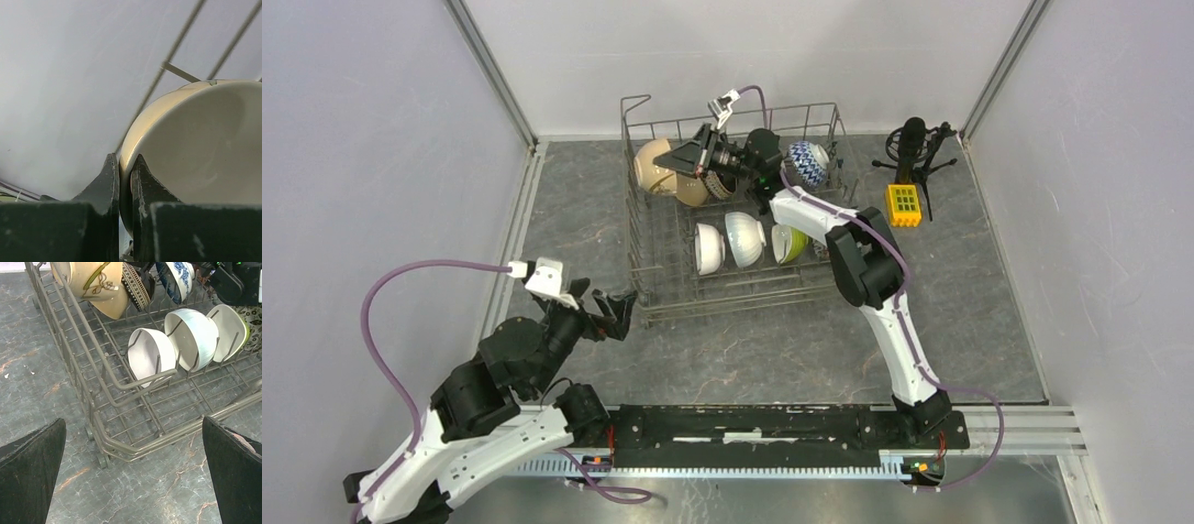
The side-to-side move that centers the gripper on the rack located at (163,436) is 3.4 centimeters to the right.
